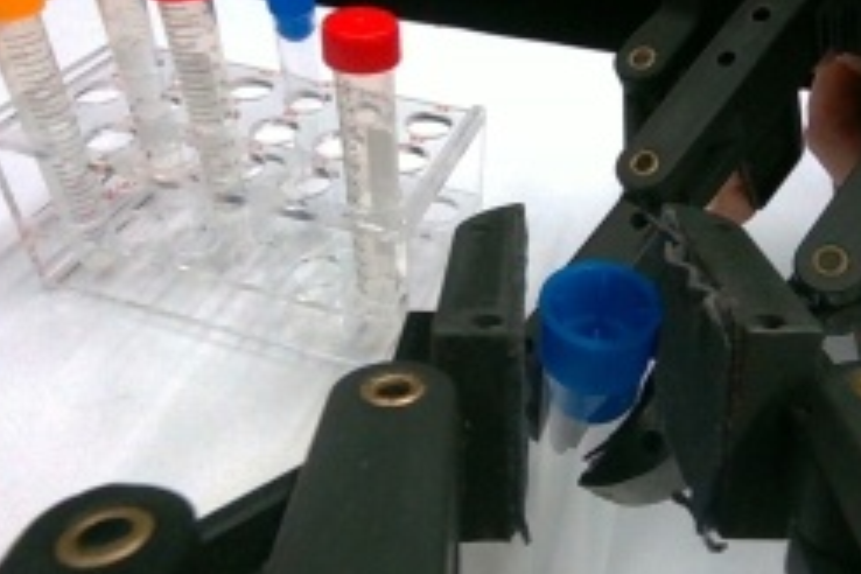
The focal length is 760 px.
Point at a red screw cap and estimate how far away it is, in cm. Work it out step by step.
Position in the image: (358, 26)
Endpoints: (323, 40), (397, 40)
Size in the image = 397 - 323 = 74 px
Actual size: about 1.9 cm
Depth = focal length * actual size / size in the image = 760 * 1.9 / 74 = 19.5 cm
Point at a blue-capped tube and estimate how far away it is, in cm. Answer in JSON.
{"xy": [600, 302], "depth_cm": 10.9}
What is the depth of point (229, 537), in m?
0.06
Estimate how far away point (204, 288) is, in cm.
29.1
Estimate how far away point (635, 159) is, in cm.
13.4
